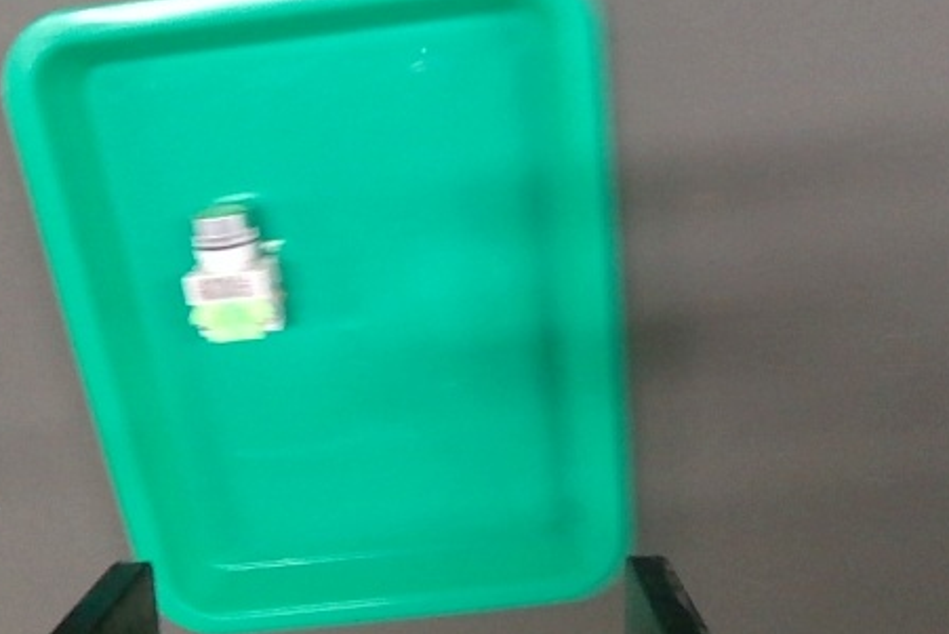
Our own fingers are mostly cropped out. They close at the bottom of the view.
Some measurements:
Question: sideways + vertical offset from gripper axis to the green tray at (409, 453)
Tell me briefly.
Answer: You'd move 1.0 cm left and 4.4 cm down.

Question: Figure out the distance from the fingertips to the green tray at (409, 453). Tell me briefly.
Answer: The green tray sits 28.6 cm from the gripper's fingertips.

